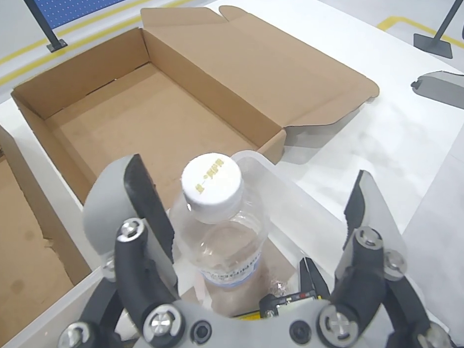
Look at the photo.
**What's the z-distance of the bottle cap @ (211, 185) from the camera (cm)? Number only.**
11.2

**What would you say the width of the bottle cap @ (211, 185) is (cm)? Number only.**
2.8

